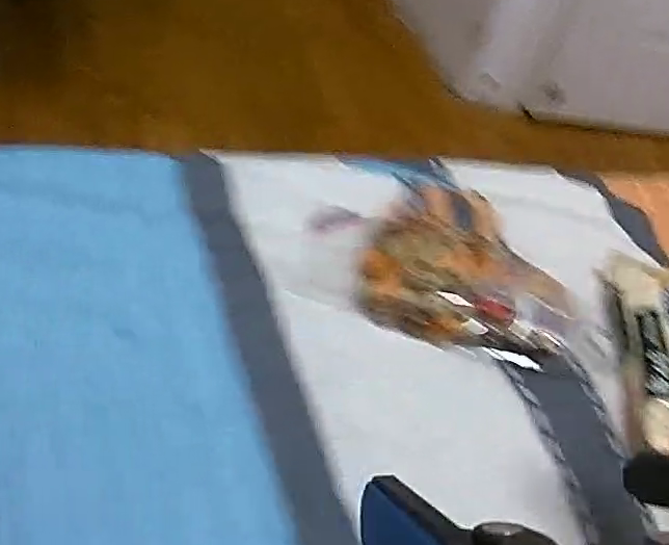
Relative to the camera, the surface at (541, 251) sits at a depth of 548 millimetres.
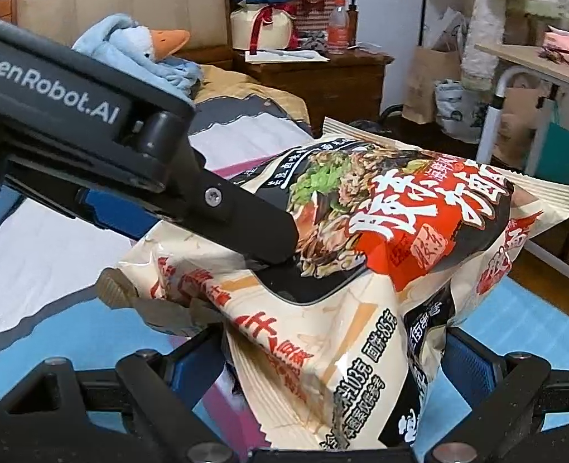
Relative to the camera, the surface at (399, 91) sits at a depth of 1760 millimetres.
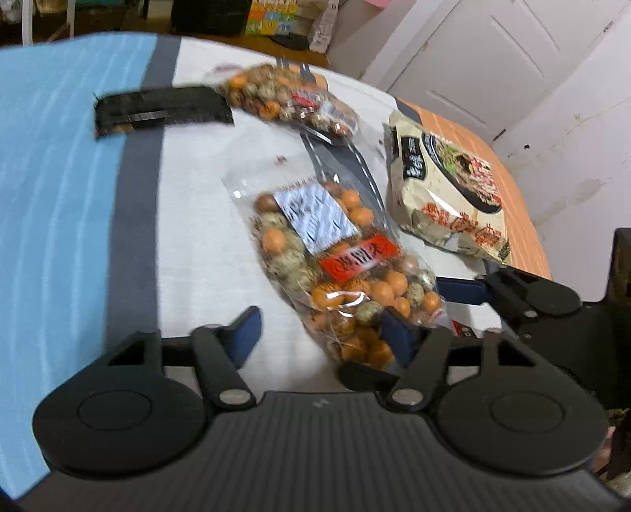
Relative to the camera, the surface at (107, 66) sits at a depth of 205 millimetres.
